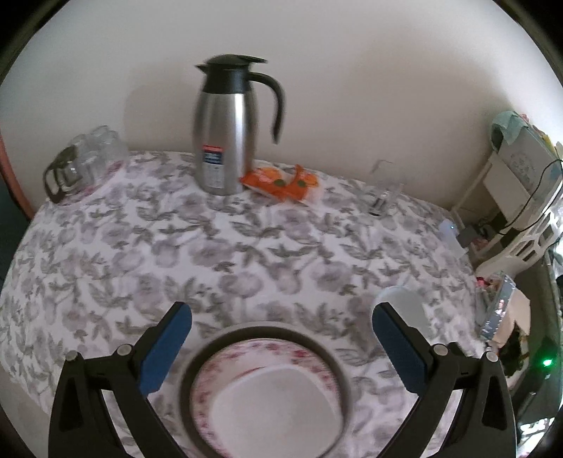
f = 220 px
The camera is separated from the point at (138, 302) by 27.7 cm.
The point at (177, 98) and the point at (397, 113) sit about 54.8 cm from each other.
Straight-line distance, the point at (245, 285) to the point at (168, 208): 22.5 cm.
